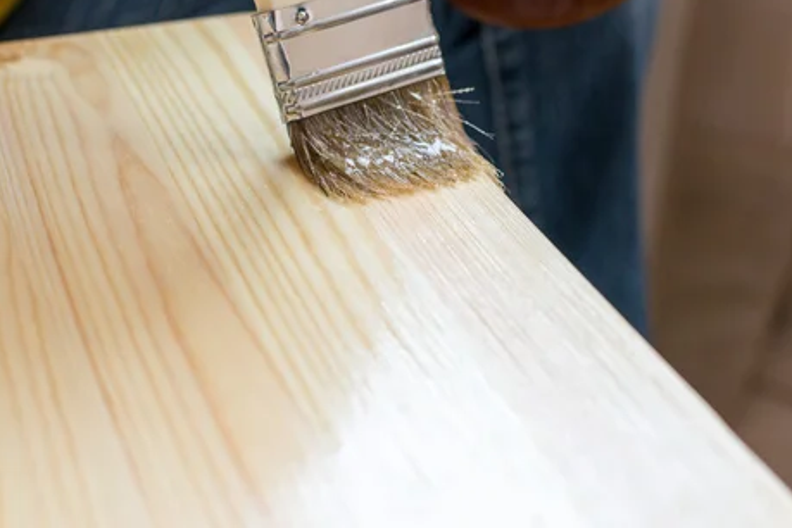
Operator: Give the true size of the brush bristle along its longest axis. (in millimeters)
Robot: 65
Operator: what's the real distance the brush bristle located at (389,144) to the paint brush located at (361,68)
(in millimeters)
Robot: 31
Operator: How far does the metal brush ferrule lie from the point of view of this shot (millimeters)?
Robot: 620
